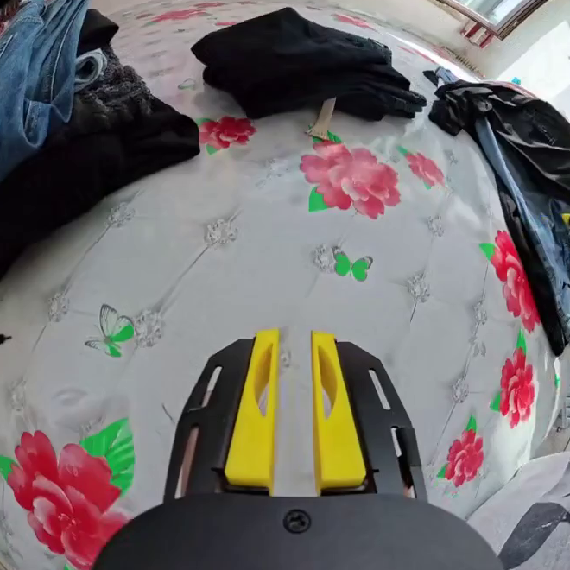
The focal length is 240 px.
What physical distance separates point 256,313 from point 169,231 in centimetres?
11.4

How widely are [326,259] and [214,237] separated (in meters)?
0.11

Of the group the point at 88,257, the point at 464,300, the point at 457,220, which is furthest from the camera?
the point at 457,220

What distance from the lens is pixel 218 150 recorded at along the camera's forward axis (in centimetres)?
26.2

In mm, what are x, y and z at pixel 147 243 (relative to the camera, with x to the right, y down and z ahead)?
(-128, -42, 209)

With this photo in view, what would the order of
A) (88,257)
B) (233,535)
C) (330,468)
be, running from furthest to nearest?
(88,257) → (330,468) → (233,535)

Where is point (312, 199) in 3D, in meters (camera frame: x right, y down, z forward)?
(0.028, -0.094, 0.258)

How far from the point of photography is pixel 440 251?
0.27 m

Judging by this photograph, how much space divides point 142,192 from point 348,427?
275 millimetres

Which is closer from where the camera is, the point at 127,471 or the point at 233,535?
the point at 233,535

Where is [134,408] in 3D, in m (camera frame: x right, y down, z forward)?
(-0.126, 0.094, 0.159)

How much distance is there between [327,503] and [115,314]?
21.3 cm

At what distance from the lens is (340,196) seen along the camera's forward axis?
0.879 feet

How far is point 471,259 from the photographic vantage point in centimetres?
28.4

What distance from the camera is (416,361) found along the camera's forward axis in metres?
0.22

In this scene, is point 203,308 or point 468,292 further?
point 468,292

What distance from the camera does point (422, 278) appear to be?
0.25 m

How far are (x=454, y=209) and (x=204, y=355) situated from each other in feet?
1.28

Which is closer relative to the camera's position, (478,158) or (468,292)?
(468,292)

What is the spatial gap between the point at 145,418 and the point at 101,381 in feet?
0.17

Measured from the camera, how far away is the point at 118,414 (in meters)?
0.15

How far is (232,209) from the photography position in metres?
0.24

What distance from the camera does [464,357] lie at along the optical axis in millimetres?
229
